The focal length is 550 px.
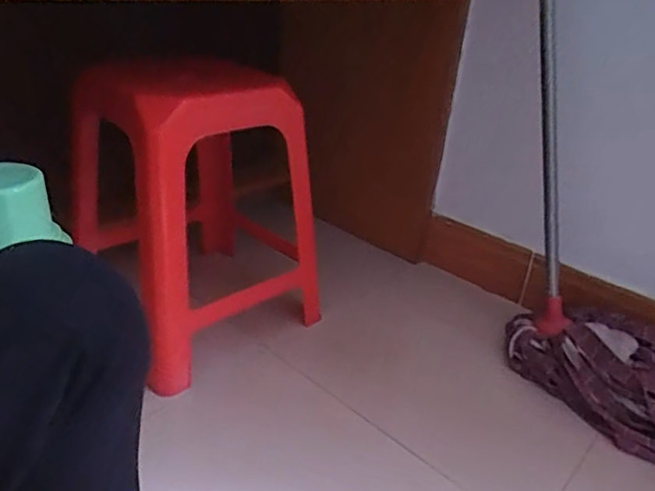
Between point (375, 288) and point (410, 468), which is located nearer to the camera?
point (410, 468)

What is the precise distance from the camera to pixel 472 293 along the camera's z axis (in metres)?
1.229

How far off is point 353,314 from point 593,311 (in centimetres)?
47.9

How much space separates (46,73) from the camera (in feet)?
2.913

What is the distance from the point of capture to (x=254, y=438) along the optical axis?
32.54 inches

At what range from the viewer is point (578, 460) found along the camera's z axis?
0.811 m

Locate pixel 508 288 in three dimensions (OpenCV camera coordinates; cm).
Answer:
(41.2, 9.8, 124.2)

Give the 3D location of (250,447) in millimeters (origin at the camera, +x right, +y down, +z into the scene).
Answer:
(-114, 301, 813)

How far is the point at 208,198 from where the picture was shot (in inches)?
46.41

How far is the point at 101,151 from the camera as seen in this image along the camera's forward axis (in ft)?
3.075

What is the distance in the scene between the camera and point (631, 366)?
2.903ft

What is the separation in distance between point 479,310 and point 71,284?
38.02 inches

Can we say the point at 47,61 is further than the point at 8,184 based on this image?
Yes

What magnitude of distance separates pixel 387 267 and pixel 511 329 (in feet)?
1.249

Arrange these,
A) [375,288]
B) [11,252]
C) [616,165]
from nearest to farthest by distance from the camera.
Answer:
[11,252] < [616,165] < [375,288]

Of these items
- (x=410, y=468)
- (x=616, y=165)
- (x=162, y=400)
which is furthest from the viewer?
(x=616, y=165)

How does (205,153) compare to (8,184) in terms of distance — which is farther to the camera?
(205,153)

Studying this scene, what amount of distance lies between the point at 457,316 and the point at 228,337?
1.613 ft

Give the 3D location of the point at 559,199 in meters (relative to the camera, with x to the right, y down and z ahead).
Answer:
(0.489, -0.096, 1.153)

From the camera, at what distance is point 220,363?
94.6 centimetres

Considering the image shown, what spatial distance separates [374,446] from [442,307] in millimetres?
460

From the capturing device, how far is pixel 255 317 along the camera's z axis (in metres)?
1.061

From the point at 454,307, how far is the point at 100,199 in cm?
75.1
